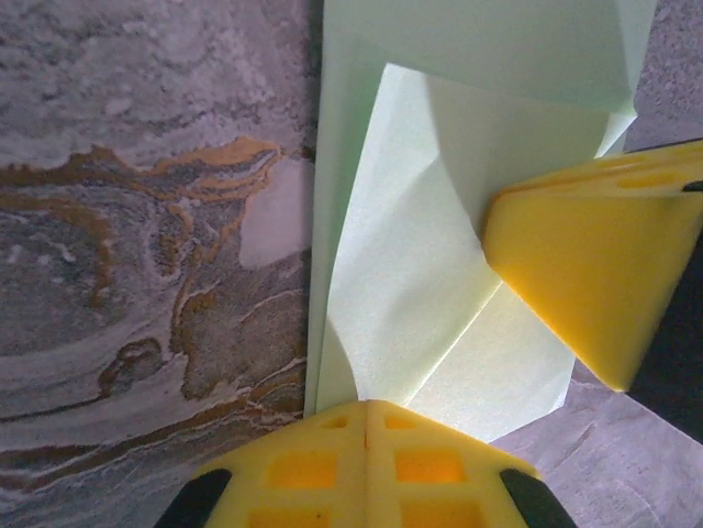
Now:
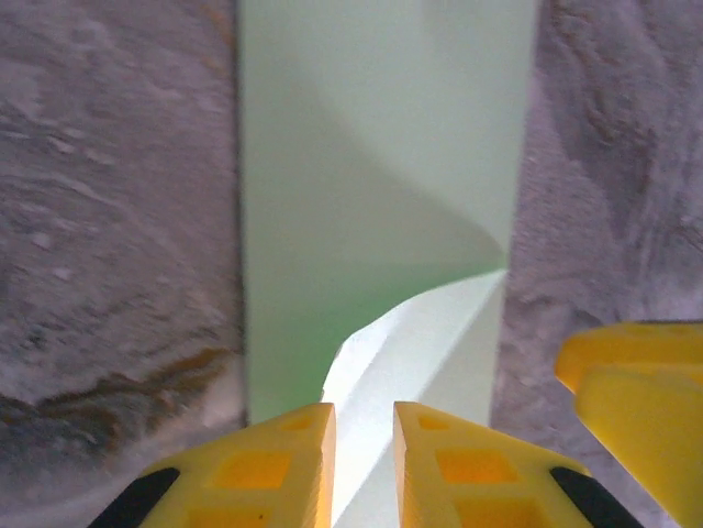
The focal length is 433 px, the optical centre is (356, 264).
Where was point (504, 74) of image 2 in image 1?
out of view
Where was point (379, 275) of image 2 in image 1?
[486, 80]
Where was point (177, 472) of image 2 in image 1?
on the gripper
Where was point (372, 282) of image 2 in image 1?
[477, 88]
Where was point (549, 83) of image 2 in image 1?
out of view
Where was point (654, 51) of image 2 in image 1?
out of view
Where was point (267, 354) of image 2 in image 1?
[339, 167]
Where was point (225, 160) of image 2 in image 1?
out of view
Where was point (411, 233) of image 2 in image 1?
[528, 27]
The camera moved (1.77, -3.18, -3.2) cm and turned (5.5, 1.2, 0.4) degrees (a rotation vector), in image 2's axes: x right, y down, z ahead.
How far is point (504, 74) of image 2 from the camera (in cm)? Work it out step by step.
In image 1: out of view, so can't triangulate
Depth ≈ 13.4 cm
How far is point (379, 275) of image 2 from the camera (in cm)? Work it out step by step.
In image 1: (486, 80)
Lens distortion: small
With the camera's turn undone = (486, 80) rotated by (-5.5, -1.2, -0.4) degrees = (471, 127)
Parallax in y = 127 − 275 = -148 px
Pixels from centre = 127 − 264 = -137 px
Depth = (focal length × move down − pixels from centre × move ahead) / parallax = (433 × (-3.18) − (-137) × (-3.2)) / (-148) = (-1376.94 − 438.4) / (-148) = -1815.34 / (-148) = 12.3 cm
